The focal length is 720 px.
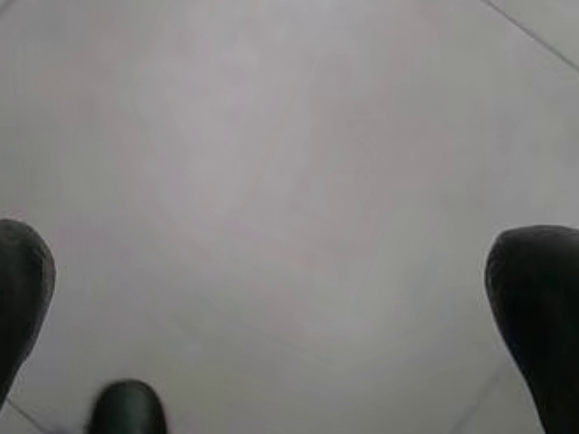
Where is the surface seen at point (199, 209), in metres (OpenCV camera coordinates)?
(-0.082, -0.007, 0.641)

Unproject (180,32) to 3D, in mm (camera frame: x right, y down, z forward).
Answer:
(-102, -173, 652)

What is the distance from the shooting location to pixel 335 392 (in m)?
0.647

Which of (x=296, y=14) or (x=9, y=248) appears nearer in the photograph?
(x=9, y=248)

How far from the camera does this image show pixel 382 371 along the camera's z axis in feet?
2.143

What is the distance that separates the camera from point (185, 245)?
2.092 ft

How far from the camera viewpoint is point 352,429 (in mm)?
648

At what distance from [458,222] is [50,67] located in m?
0.403

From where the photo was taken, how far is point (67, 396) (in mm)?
619

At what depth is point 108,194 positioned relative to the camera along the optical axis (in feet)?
2.081

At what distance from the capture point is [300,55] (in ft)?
2.173

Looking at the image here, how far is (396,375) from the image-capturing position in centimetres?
65.5

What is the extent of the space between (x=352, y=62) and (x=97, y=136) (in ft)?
0.810

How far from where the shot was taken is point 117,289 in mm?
629

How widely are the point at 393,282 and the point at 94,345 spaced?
0.273 m

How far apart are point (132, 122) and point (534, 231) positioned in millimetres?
566

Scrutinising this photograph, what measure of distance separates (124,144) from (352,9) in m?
0.250

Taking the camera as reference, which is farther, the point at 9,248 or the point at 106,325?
the point at 106,325

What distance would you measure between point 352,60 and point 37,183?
31.3cm

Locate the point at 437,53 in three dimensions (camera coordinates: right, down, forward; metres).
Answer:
(0.139, -0.155, 0.680)
